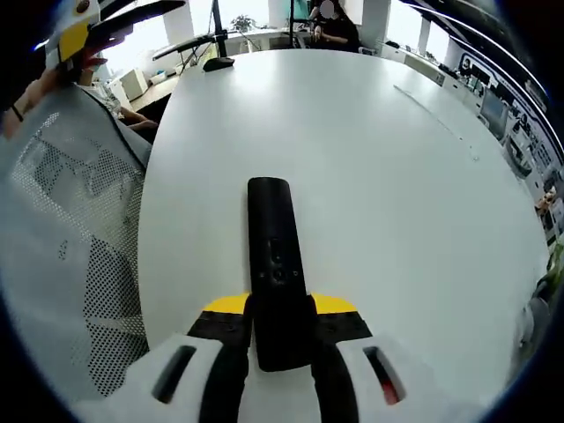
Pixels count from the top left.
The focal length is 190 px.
- the black remote control near <275, 264> depth estimate: 119 millimetres
- the white table near <397, 203> depth estimate: 159 millimetres
- pixel <265, 189> depth estimate: 150 millimetres
- pixel <171, 85> depth estimate: 2542 millimetres
- pixel <260, 98> depth estimate: 273 millimetres
- pixel <381, 103> depth estimate: 271 millimetres
